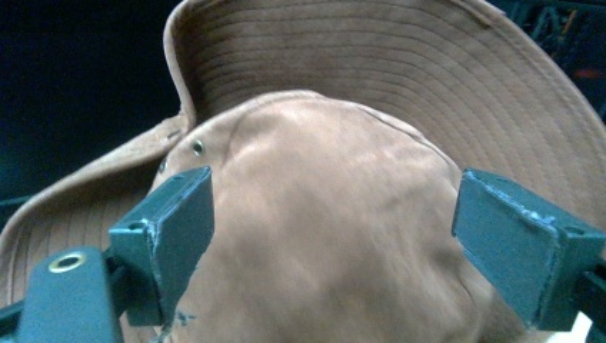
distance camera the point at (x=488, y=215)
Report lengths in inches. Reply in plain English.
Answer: The point at (x=488, y=215) sits 3.3 inches from the camera.
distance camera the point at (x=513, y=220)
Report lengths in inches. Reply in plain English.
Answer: The point at (x=513, y=220) sits 2.9 inches from the camera.
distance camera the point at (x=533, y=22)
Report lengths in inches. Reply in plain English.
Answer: The point at (x=533, y=22) sits 59.8 inches from the camera.
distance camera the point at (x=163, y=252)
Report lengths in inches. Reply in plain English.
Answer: The point at (x=163, y=252) sits 2.7 inches from the camera.
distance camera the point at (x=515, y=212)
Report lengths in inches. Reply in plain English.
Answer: The point at (x=515, y=212) sits 2.9 inches from the camera.
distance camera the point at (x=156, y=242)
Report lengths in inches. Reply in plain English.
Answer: The point at (x=156, y=242) sits 2.6 inches from the camera.
